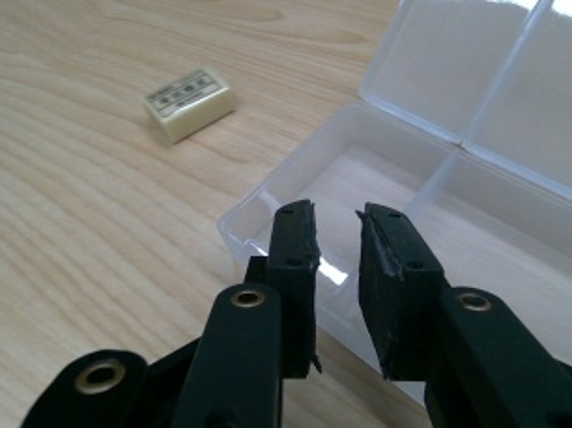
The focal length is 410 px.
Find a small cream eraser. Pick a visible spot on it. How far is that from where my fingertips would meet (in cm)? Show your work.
Where the fingertips would meet: pixel (336, 247), depth ≈ 11.2 cm
Small cream eraser: pixel (195, 98), depth ≈ 16.8 cm
Forward = object depth - fingertip depth = 16.8 - 11.2 = 5.6 cm
Right of the fingertips ≈ -5.4 cm
Down from the fingertips ≈ -5.9 cm
Distance = √(forward² + right² + down²) = √(5.6² + (-5.4)² + (-5.9)²) = 9.8 cm
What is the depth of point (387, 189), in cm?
15.2
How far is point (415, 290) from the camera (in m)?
0.07
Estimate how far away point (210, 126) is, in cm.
17.5
